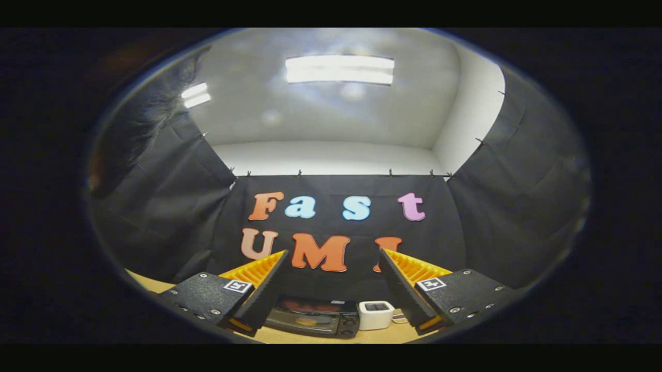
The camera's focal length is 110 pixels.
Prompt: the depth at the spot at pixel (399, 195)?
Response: 102.6 cm

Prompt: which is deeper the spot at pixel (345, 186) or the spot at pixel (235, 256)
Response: The spot at pixel (345, 186)

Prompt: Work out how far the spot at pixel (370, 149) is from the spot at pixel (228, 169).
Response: 214.7 cm

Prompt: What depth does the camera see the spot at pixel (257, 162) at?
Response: 151.1 cm

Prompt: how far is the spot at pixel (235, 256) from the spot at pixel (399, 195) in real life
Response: 176.8 cm

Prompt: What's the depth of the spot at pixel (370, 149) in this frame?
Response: 186.1 cm

